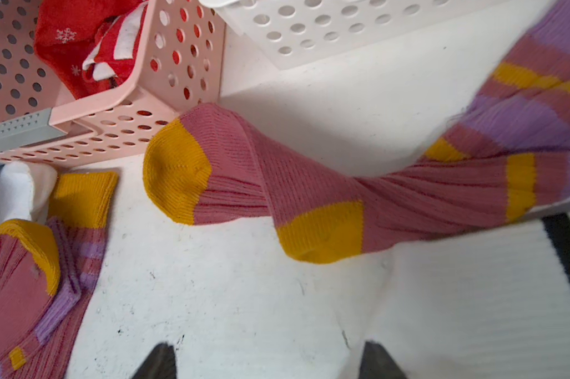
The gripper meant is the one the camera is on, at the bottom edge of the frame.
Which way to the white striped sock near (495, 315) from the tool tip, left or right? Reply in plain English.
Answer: Right for the white striped sock near (495, 315).
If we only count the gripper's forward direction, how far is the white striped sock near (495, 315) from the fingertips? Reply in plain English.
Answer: Around 0.050 m forward.
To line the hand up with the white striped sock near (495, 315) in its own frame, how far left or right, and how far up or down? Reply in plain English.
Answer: It's 0.097 m right and 0.042 m down in the gripper's frame.
